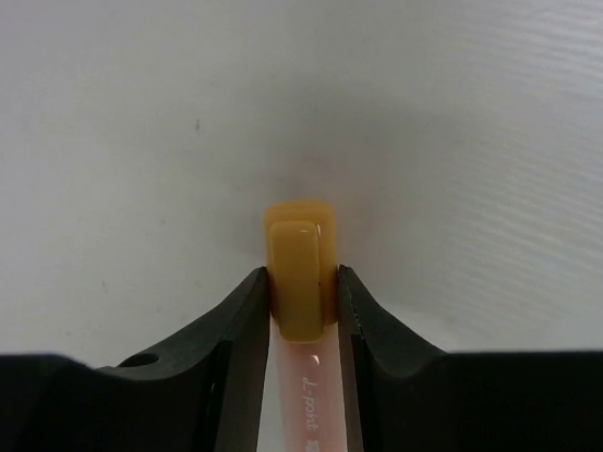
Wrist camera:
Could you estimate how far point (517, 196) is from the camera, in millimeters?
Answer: The camera is 138mm from point (517, 196).
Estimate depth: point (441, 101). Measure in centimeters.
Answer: About 13.9cm from the camera.
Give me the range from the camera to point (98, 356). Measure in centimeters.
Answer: Close to 22.3cm.
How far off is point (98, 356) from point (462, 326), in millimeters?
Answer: It comes to 178mm.
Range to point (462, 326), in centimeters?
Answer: That's 15.5cm.
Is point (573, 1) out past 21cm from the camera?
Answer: nope
